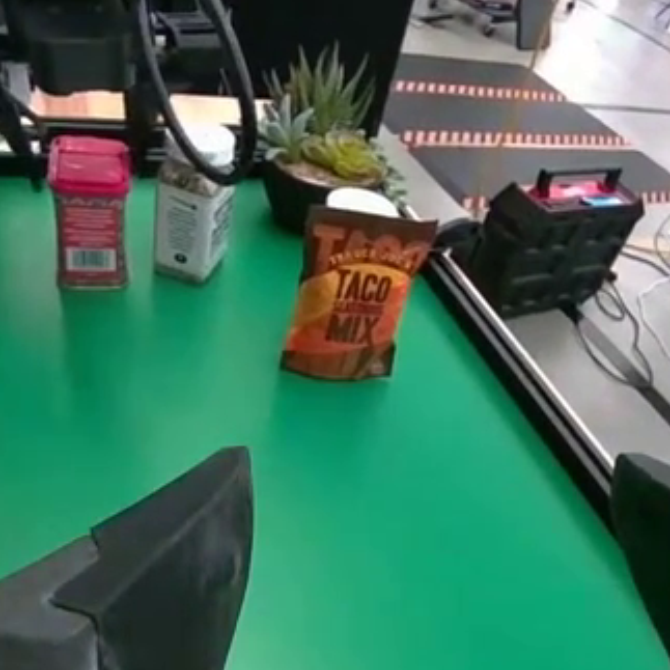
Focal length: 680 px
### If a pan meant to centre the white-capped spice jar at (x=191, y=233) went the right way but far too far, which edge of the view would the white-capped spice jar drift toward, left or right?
Right

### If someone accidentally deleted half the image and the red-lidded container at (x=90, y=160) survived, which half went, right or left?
Right

